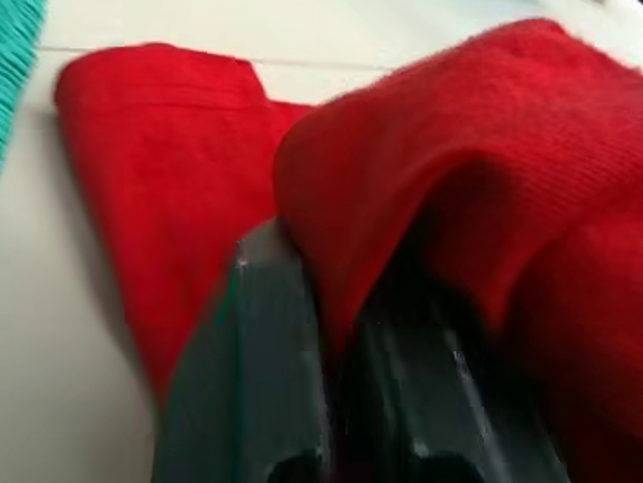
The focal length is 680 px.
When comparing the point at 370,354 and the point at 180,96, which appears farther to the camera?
the point at 180,96

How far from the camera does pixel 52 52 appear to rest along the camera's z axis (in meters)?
0.174

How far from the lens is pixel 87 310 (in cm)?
12.8

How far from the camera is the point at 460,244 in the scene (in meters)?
0.064

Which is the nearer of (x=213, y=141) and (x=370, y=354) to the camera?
(x=370, y=354)

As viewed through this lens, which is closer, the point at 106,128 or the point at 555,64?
the point at 555,64

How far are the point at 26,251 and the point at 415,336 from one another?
94mm

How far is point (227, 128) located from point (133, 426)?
0.075 m

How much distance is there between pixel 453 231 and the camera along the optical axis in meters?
0.064

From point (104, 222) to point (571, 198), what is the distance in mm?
100

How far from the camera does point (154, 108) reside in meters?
0.154

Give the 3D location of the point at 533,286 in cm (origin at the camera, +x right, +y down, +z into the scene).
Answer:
(1.9, 0.4, 6.4)

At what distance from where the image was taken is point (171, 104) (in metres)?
0.158

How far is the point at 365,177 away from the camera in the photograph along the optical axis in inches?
2.64

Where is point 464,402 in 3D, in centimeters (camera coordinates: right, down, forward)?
(1.1, 1.3, 5.9)

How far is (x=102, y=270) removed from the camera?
13.6 centimetres

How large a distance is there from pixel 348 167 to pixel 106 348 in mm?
75

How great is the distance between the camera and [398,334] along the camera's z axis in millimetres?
62

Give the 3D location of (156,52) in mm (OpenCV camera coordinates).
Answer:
(-42, -49, 169)

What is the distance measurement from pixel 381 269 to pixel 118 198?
8.7cm

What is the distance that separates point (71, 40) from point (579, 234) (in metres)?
0.160
